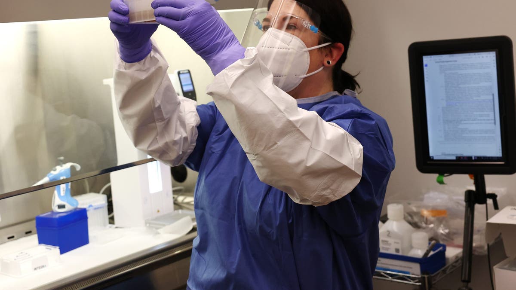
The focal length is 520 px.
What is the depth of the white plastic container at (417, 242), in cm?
174.8
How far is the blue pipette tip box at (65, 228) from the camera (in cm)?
167.4
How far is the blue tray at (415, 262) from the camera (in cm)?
170.8
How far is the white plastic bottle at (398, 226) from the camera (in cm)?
179.5
